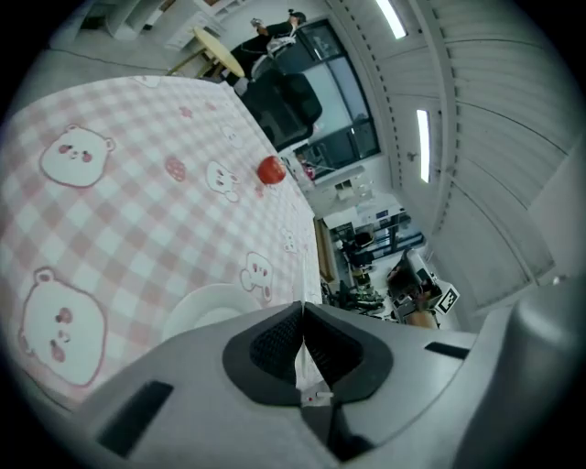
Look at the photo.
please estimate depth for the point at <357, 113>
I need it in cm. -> The depth of the point at <357, 113> is 262.9 centimeters.
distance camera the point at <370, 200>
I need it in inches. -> The point at <370, 200> lies at roughly 150.6 inches from the camera.
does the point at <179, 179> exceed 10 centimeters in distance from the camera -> yes
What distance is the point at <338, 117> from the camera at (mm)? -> The z-distance from the camera to the point at <338, 117> is 2752 millimeters.
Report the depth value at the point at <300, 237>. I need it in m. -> The estimated depth of the point at <300, 237> from the camera is 0.502 meters.
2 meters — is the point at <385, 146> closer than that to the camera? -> no
